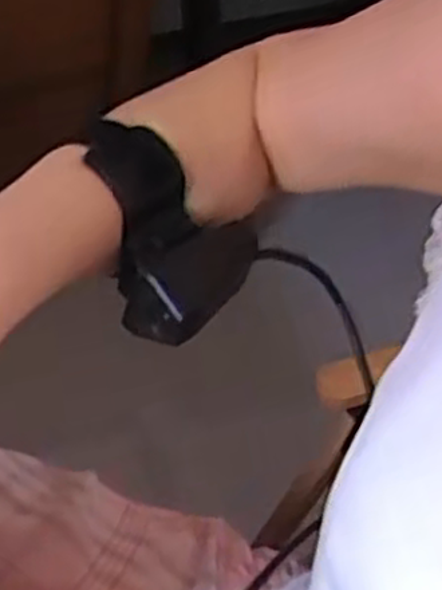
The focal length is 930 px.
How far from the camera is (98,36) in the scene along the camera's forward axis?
1008 mm

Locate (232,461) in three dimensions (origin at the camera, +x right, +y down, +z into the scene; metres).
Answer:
(0.019, 0.300, 1.674)

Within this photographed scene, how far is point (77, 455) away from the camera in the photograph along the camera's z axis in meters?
1.593

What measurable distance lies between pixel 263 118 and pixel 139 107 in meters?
0.056

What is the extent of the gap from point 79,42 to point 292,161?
0.663 metres

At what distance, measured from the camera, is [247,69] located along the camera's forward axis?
1.407 feet

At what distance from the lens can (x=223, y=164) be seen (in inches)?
16.27

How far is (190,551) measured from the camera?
542 millimetres

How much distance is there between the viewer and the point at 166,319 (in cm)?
37.9

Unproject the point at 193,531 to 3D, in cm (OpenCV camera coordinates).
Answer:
(-1.7, 14.1, 55.5)

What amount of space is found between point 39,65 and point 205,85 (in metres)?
0.613

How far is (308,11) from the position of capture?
109.6 centimetres

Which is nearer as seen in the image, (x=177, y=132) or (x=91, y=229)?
(x=91, y=229)

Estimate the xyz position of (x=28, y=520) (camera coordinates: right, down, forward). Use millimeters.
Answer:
(-105, 123, 501)

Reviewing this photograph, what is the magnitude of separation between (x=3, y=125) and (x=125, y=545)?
0.634m

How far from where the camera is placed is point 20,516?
503 millimetres

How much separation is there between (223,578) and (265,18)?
727 mm

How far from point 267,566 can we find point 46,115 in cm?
65.2

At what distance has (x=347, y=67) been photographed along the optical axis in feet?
1.233
